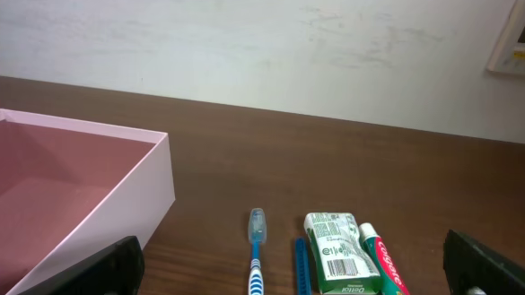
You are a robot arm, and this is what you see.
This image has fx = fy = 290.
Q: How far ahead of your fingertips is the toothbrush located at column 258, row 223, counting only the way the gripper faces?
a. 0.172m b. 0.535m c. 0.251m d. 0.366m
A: a
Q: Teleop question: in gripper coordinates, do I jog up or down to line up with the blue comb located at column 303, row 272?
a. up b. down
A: b
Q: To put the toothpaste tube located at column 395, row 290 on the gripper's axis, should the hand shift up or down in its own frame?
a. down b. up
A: a
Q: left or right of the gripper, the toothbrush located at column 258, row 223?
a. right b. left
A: b
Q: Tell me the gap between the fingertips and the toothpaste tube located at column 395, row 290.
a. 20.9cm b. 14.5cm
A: a
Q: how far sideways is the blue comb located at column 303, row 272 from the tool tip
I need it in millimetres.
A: right by 20mm
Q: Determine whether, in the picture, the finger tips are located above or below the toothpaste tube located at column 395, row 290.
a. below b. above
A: b
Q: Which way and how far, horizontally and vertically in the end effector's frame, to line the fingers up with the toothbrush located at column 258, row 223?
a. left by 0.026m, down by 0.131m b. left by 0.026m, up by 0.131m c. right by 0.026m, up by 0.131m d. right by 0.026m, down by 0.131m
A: a
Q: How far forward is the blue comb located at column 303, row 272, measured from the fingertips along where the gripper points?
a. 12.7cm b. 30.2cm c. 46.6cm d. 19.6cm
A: a
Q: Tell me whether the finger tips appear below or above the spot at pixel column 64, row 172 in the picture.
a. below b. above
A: a
